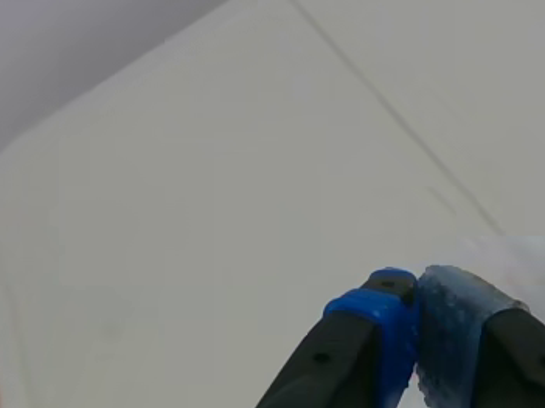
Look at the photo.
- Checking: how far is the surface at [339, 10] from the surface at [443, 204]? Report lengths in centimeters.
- Around 18.1 centimeters.
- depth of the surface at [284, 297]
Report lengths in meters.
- Estimated at 0.316 meters.
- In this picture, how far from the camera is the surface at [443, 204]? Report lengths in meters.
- Approximately 0.308 meters.
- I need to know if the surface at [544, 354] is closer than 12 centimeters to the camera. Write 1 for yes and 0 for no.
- 1
